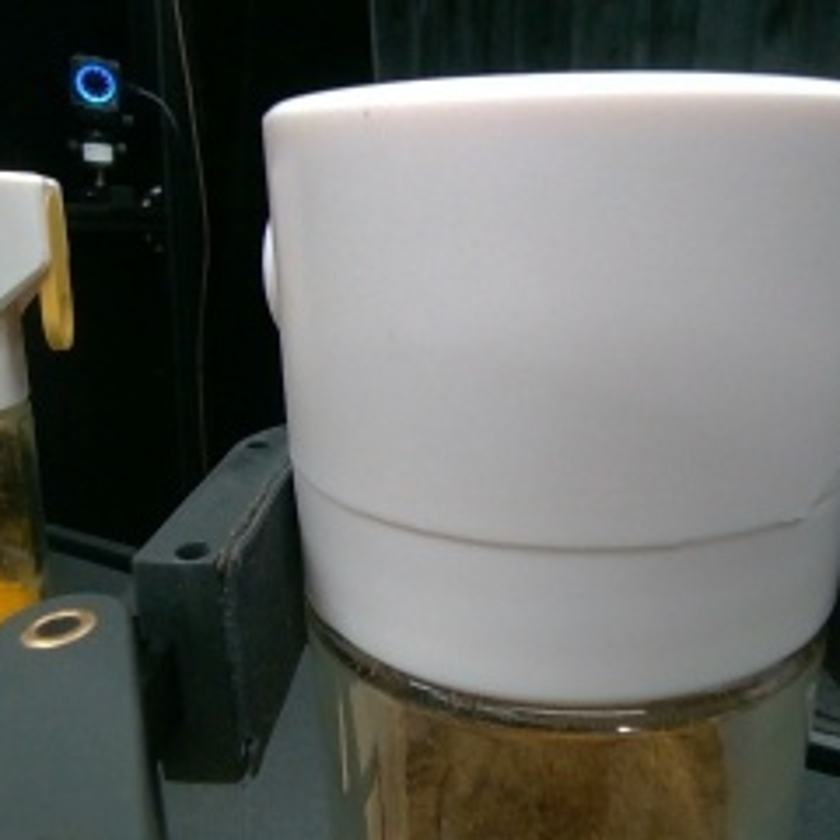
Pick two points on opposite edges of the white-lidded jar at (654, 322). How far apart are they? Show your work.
Actual size ≈ 5.0 cm
Endpoints: (654, 75), (654, 698)
Apparent size = 698 - 75 = 623 px
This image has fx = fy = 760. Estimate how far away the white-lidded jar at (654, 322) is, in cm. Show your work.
Distance from the camera = focal length × actual size / apparent size = 760 × 5.0 / 623 = 6.1 cm
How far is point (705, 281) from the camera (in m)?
0.054
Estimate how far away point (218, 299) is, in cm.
126.8
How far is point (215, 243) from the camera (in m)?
1.245
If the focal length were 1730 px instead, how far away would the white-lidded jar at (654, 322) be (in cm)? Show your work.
Distance from the camera = focal length × actual size / apparent size = 1730 × 5.0 / 623 = 13.9 cm
